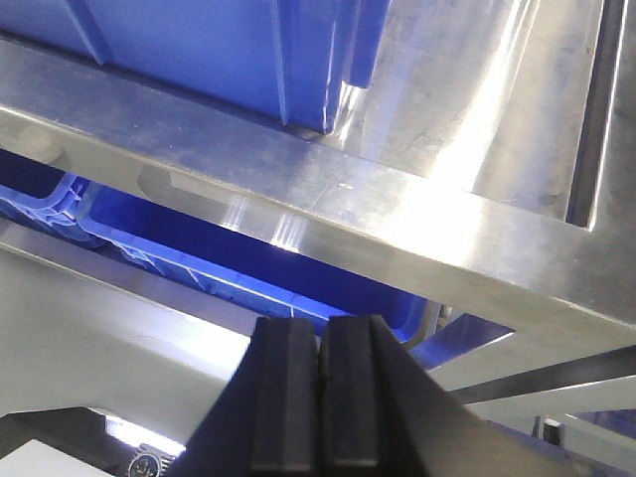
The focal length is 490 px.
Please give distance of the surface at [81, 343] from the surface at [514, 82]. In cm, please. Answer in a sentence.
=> The surface at [514, 82] lies at a distance from the surface at [81, 343] of about 105.4 cm.
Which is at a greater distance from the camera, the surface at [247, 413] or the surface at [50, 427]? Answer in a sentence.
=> Looking at the surface at [247, 413] and the surface at [50, 427], the one further back is the surface at [50, 427].
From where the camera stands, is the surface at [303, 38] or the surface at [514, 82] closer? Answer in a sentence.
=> Of the surface at [303, 38] and the surface at [514, 82], the camera is closer to the surface at [303, 38].
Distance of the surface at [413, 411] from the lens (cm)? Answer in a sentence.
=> In camera coordinates, the surface at [413, 411] has a depth of 7.8 cm.
